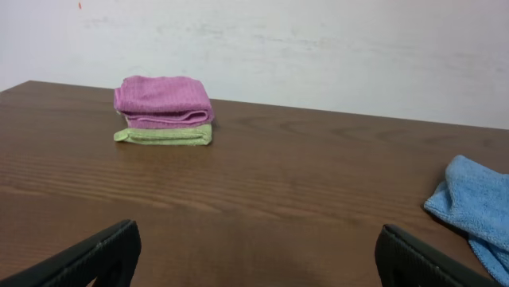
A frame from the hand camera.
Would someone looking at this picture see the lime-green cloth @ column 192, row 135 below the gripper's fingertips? No.
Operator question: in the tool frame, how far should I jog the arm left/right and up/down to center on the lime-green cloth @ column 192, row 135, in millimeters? It's 109 mm to the left and 109 mm down in the gripper's frame.
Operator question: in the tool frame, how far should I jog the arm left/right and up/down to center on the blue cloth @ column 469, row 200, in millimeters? In the gripper's frame, pointing the fingers straight at the blue cloth @ column 469, row 200 calls for a shift of 287 mm to the right and 147 mm down.
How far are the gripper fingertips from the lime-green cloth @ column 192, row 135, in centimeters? I'd put it at 36.3 cm.
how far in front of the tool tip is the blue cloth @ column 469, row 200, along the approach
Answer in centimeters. Something like 20.5 cm.
